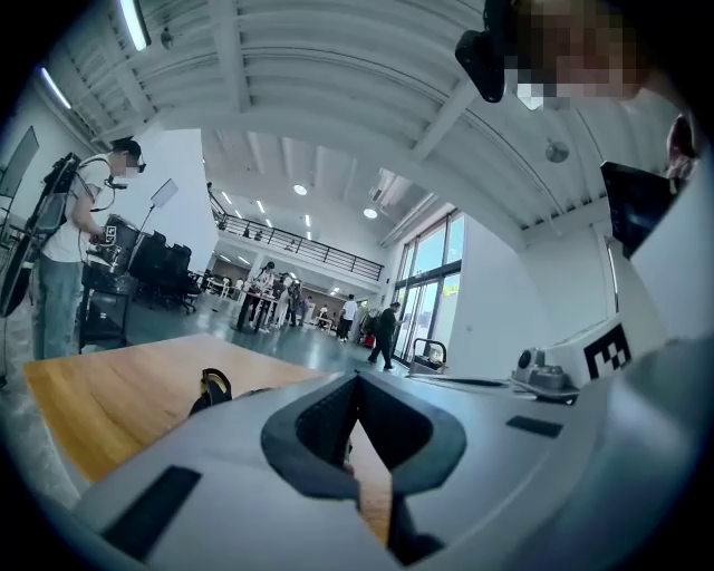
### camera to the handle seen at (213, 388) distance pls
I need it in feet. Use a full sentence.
The handle seen at (213, 388) has a depth from the camera of 1.4 feet.

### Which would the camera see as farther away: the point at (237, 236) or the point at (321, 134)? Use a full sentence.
Depth comparison of the point at (237, 236) and the point at (321, 134): the farther is the point at (237, 236).

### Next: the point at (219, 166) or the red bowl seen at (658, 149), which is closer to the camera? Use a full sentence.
I can't tell, because I don't see any red bowl.

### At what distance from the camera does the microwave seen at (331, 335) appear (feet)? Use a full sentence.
I can't see the microwave here.

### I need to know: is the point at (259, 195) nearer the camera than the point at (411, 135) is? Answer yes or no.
No

